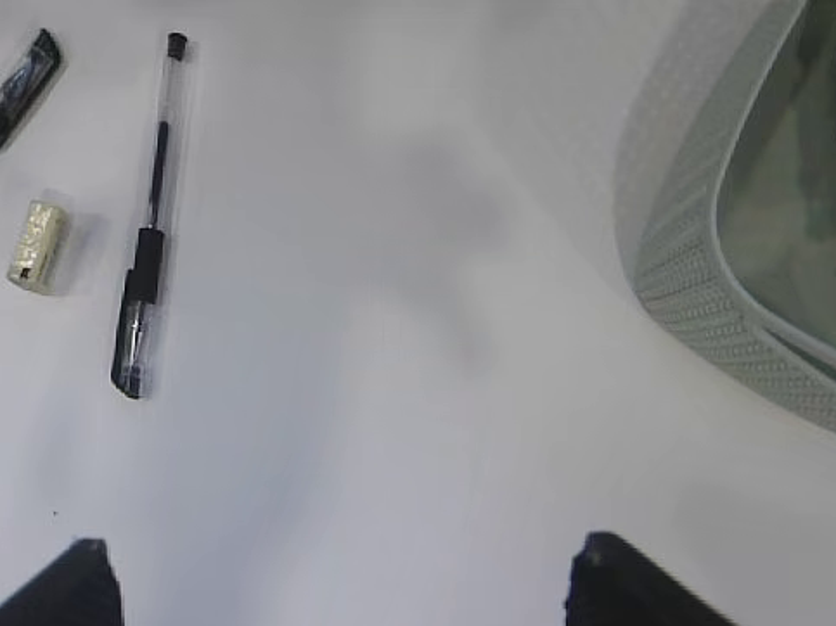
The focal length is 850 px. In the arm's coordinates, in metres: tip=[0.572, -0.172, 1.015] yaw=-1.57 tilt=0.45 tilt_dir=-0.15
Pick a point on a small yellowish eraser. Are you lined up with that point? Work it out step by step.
Small yellowish eraser: pixel (44, 225)
Going straight down, the gripper lands at: (291, 453)
Gap right in the image ~ -0.093 m
Gap up in the image ~ 0.089 m
Image right, in the arm's axes = (cos(yaw), sin(yaw)) = (cos(-1.57), sin(-1.57)) = (0.001, -1.000)
Image up, in the arm's axes = (-sin(yaw), cos(yaw)) = (1.000, 0.001)
Move = gap right * image right + gap up * image up = -0.093 * (0.001, -1.000) + 0.089 * (1.000, 0.001) = (0.089, 0.093) m
Target = tip + move = (0.572, -0.172) + (0.089, 0.093) = (0.661, -0.079) m
Length of the move = sqrt(0.089**2 + 0.093**2) = 0.129 m
Lined up (within 0.02 m)? 0.129 >= 0.02, so no
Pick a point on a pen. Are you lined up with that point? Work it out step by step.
Pen: pixel (37, 68)
Going straight down, the gripper lands at: (291, 453)
Gap right in the image ~ -0.101 m
Gap up in the image ~ 0.157 m
Image right, in the arm's axes = (cos(yaw), sin(yaw)) = (cos(-1.57), sin(-1.57)) = (0.001, -1.000)
Image up, in the arm's axes = (-sin(yaw), cos(yaw)) = (1.000, 0.001)
Move = gap right * image right + gap up * image up = -0.101 * (0.001, -1.000) + 0.157 * (1.000, 0.001) = (0.157, 0.101) m
Target = tip + move = (0.572, -0.172) + (0.157, 0.101) = (0.729, -0.071) m
Length of the move = sqrt(0.157**2 + 0.101**2) = 0.187 m
Lined up (within 0.02 m)? 0.187 >= 0.02, so no
